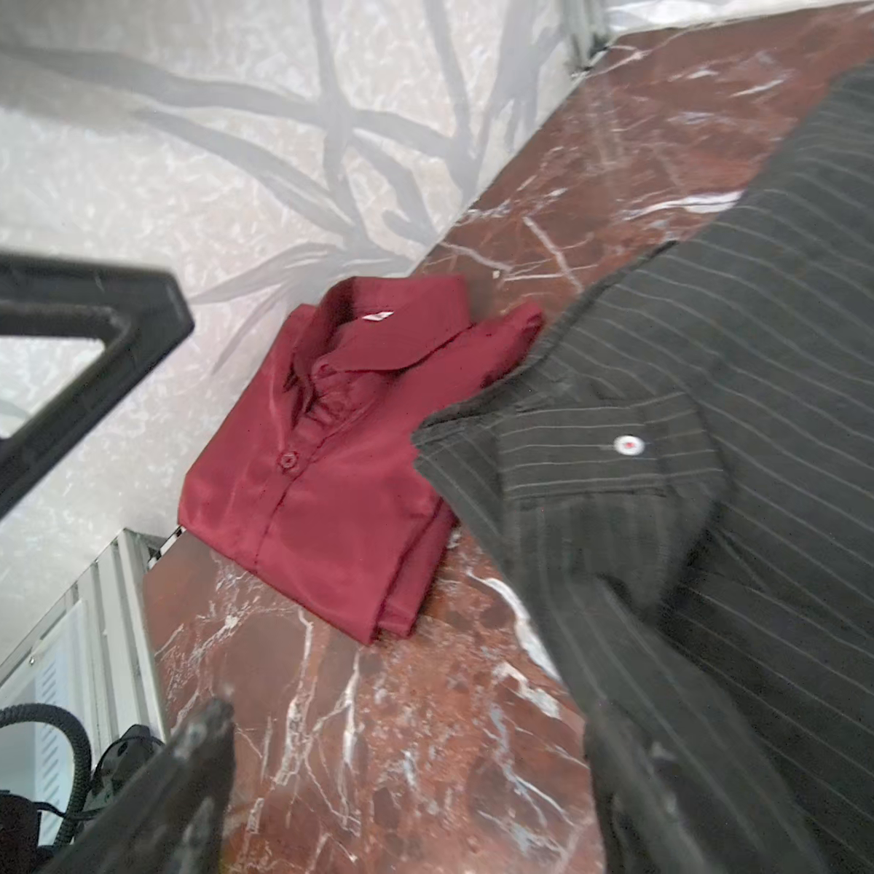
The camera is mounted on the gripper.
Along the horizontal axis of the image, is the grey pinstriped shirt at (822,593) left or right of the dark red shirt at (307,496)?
right
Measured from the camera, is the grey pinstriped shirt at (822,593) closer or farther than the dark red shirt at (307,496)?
closer
